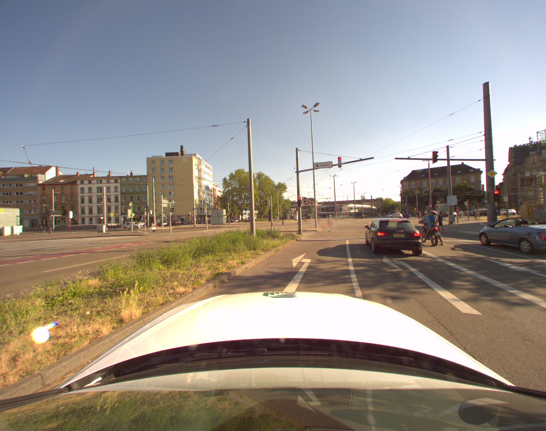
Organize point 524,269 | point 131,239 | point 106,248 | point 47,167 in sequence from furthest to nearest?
point 47,167, point 131,239, point 106,248, point 524,269

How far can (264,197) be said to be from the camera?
79.3 metres

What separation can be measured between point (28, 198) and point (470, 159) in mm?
110843

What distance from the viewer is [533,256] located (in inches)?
291

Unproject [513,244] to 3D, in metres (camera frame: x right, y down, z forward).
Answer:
(9.97, 1.28, 8.61)

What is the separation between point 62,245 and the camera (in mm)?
15440

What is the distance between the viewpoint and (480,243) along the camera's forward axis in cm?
1067

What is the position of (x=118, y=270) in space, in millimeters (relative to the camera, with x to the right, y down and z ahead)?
(-4394, 1552, 5684)

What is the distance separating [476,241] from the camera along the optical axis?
11.4m

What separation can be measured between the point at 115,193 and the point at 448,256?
85719 mm

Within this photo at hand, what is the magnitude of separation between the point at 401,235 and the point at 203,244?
7.85 metres

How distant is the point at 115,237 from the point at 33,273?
60.0ft

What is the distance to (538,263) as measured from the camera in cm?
626

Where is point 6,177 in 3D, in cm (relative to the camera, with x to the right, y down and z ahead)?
(-9320, -1241, 7052)

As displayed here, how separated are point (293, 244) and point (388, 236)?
4.64 m

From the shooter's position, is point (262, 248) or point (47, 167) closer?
point (262, 248)

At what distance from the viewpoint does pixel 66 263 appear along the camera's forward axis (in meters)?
8.06

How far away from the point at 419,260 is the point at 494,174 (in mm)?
13746

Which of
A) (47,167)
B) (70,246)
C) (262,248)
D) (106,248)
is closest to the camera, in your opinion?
(262,248)

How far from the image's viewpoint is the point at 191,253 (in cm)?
692

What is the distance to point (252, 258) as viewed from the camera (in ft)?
22.7

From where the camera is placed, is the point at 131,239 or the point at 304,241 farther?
the point at 131,239

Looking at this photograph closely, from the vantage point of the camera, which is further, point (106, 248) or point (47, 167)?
point (47, 167)
